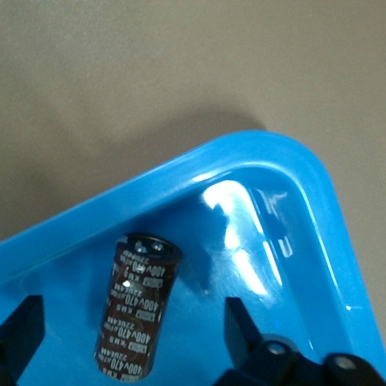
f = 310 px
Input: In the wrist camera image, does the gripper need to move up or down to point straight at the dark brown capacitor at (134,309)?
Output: It's up.
